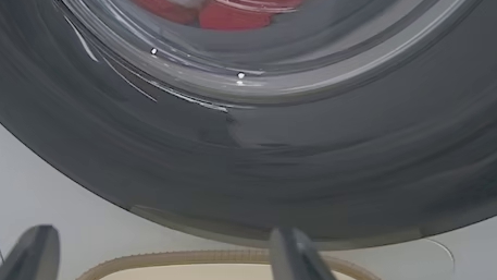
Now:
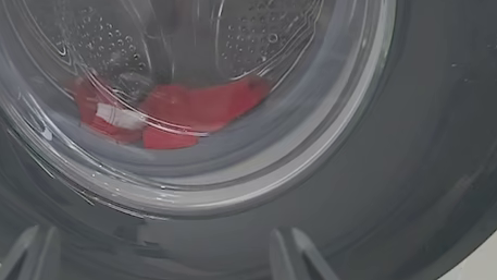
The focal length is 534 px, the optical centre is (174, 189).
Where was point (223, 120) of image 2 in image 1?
[296, 1]
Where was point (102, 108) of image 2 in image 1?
out of view
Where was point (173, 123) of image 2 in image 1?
out of view
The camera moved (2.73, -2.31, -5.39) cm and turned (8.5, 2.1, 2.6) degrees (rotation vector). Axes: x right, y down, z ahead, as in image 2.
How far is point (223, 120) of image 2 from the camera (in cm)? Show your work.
Match in image 1: (296, 1)
Lens distortion: small
Corrected for the turn = (296, 1) rotated by (-8.5, -2.1, -2.6) degrees = (265, 83)
Parallax in x = 265 - 223 = 42 px
Pixels from centre = 265 - 174 = 91 px
Depth = (focal length * move right - pixels from centre * move ahead) / parallax = (534 * 2.73 - 91 * (-5.39)) / 42 = (1457.82 - (-490.49)) / 42 = 1948.31 / 42 = 46.4 cm
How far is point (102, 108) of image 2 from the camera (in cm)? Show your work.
Match in image 1: out of view, so can't triangulate
Depth ≈ 47.3 cm
